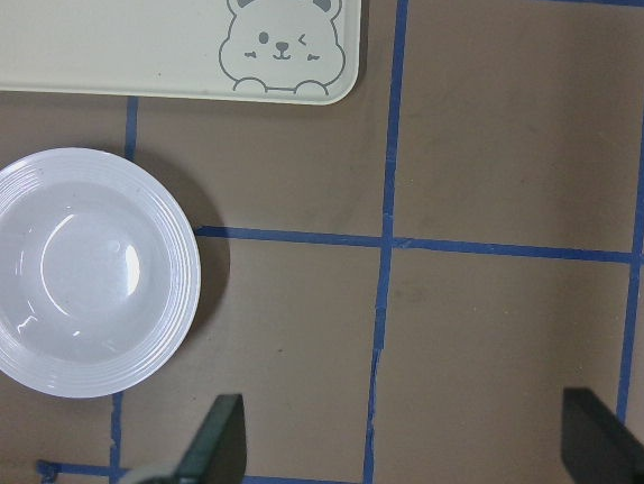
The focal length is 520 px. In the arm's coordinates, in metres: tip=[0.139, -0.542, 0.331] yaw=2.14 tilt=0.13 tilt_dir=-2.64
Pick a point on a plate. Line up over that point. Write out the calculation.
Plate: pixel (101, 258)
Where the gripper would land: (373, 281)
Error right in the picture ≈ -0.253 m
Error up in the picture ≈ 0.029 m
Picture right, in the arm's axes = (cos(yaw), sin(yaw)) = (cos(2.14), sin(2.14)) = (-0.539, 0.842)
Picture up, in the arm's axes = (-sin(yaw), cos(yaw)) = (-0.842, -0.539)
Move = error right × picture right + error up × picture up = -0.253 × (-0.539, 0.842) + 0.029 × (-0.842, -0.539) = (0.112, -0.229) m
New position = tip + move = (0.139, -0.542) + (0.112, -0.229) = (0.251, -0.771) m
Distance to move = √(0.112² + (-0.229)²) = 0.255 m
Already lined up (within 0.02 m)? 0.255 ≥ 0.02, so no
